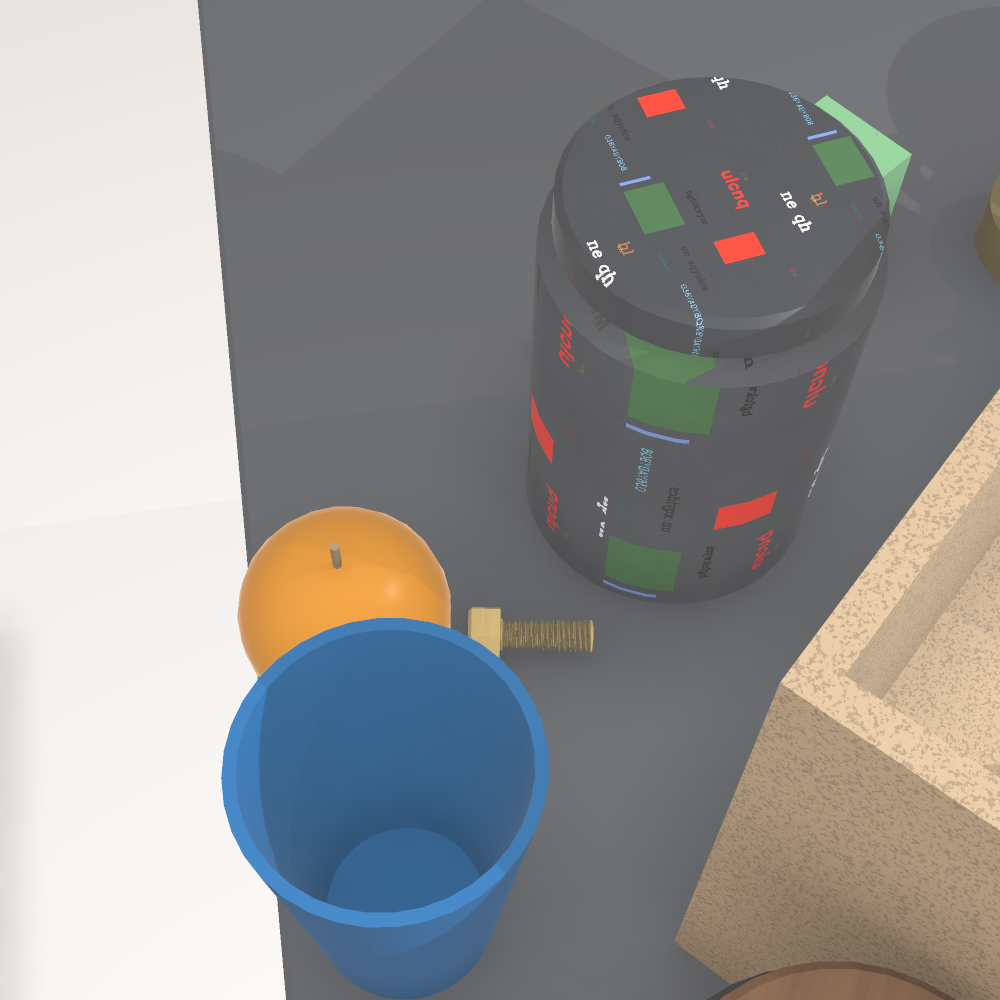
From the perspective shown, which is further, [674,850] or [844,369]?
[674,850]

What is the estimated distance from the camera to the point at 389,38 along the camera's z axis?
594mm

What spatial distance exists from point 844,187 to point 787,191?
0.56 inches

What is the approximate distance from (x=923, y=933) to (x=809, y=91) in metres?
0.372

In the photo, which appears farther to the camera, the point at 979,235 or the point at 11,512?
the point at 11,512

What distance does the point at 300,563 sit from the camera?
410mm

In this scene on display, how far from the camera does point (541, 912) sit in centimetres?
41.6

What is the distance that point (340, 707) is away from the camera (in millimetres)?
362

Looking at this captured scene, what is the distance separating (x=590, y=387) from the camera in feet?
1.259

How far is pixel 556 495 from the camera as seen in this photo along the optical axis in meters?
0.442

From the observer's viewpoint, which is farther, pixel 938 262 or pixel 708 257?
pixel 938 262

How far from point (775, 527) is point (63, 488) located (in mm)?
908

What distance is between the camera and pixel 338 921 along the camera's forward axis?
0.307 metres

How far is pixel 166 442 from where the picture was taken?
1258 mm

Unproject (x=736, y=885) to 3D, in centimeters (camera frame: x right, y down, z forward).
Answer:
(5.5, 9.0, 35.1)

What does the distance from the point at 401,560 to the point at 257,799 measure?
9.3cm

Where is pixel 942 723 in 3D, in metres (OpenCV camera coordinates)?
(0.130, 0.065, 0.443)
